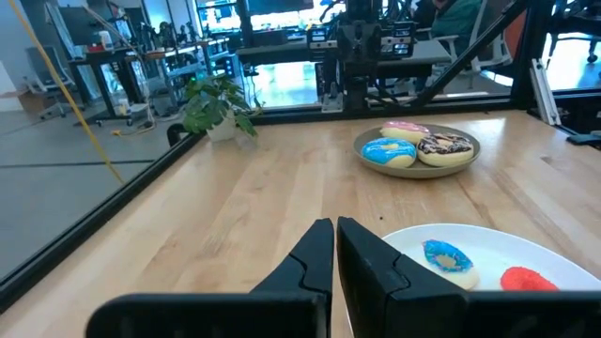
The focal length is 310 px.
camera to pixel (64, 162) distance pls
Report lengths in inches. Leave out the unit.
101.6
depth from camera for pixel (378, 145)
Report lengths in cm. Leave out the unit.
47.8
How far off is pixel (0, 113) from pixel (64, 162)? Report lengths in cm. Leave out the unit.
211.5
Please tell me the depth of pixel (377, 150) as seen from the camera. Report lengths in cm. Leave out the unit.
46.9
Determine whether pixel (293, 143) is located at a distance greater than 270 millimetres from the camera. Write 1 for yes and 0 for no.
1
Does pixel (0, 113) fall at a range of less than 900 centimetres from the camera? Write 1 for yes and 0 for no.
1
